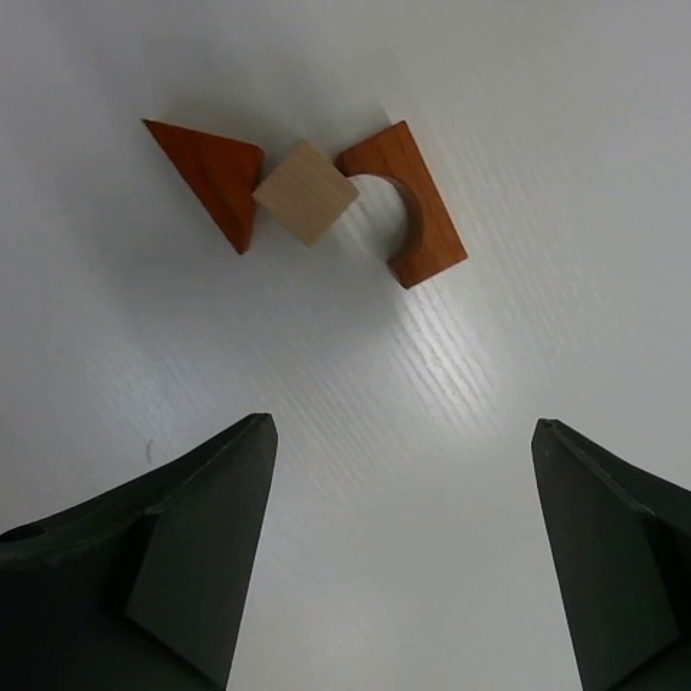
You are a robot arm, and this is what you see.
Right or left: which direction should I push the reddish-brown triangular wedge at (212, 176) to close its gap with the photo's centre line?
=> Right
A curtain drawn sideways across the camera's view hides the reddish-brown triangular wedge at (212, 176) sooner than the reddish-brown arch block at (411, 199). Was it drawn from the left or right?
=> Left
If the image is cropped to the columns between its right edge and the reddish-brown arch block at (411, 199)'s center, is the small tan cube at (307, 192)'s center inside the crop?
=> No
